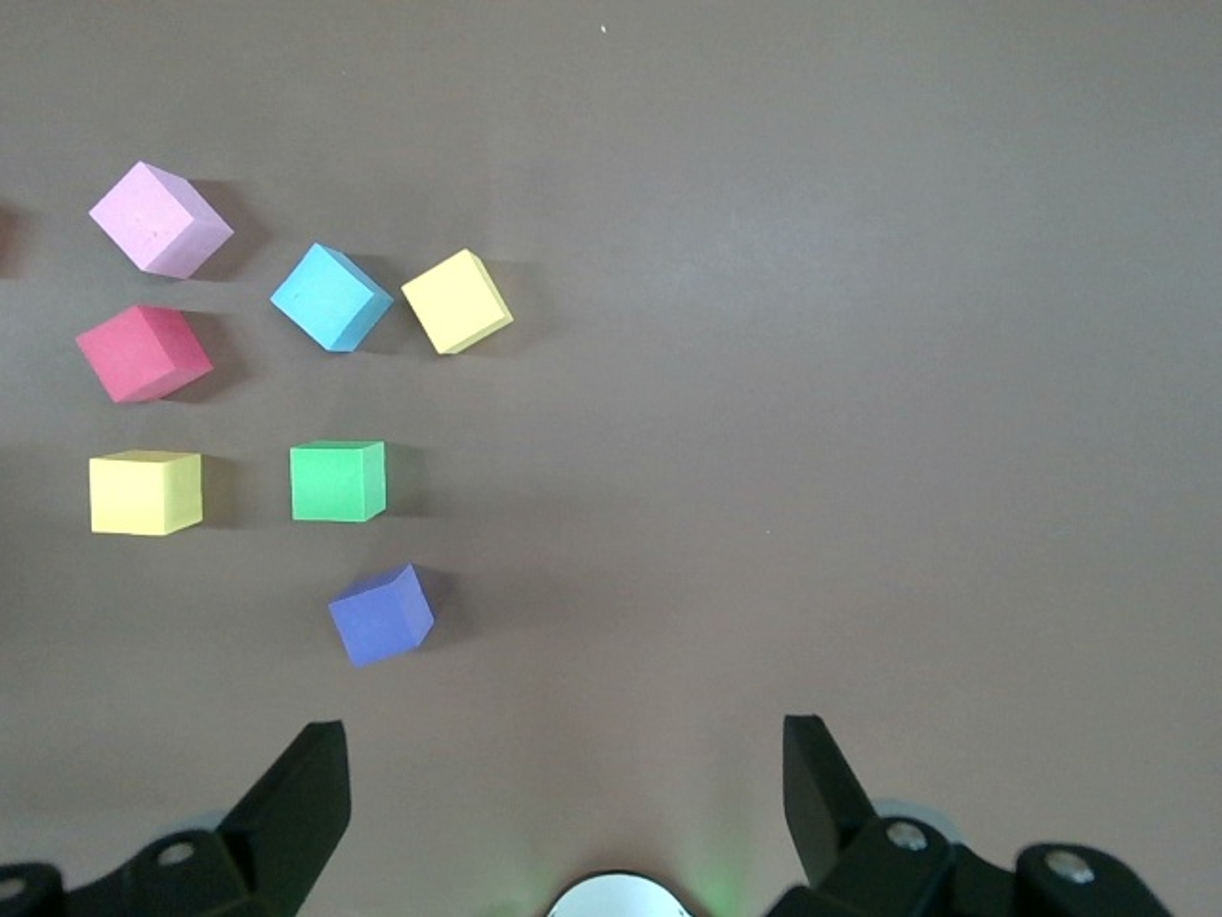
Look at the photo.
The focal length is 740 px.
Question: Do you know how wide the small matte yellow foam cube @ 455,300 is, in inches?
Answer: Maybe 2.5 inches.

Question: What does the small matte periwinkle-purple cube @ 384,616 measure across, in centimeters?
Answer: Something like 7.6 centimeters.

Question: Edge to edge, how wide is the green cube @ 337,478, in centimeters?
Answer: My estimate is 7.5 centimeters.

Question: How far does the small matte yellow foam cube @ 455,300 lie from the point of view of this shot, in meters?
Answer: About 0.581 meters from the camera.

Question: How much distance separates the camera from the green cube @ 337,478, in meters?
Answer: Estimated at 0.604 meters.

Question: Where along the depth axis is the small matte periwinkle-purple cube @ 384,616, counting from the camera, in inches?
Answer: About 24.4 inches from the camera.

